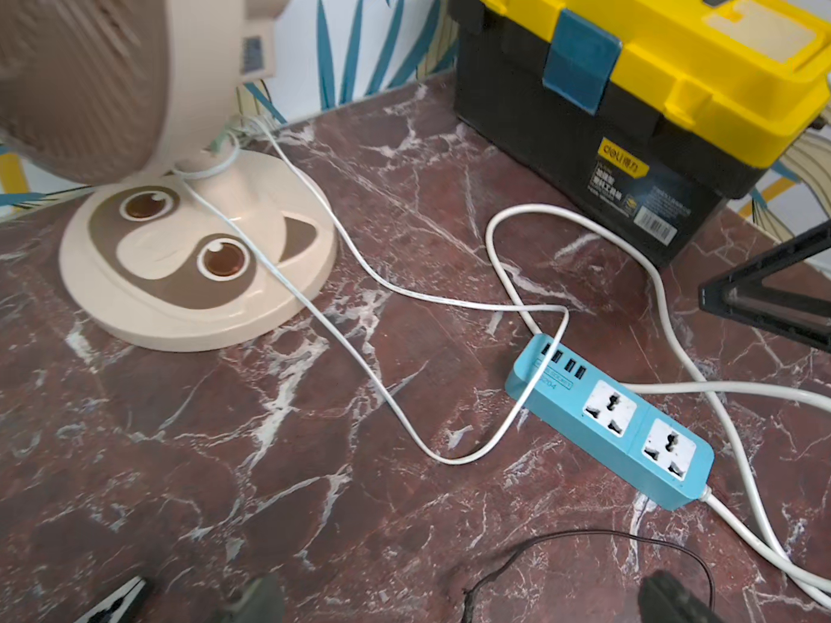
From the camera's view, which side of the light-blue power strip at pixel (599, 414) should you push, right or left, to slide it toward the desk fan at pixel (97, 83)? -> Right
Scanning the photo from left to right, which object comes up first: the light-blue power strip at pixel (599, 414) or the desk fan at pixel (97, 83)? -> The desk fan
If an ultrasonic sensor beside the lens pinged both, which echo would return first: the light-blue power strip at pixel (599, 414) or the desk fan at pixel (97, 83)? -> The desk fan
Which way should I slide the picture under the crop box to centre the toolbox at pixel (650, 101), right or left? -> Left
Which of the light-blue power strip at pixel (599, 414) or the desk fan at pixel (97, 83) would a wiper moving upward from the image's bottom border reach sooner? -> The light-blue power strip
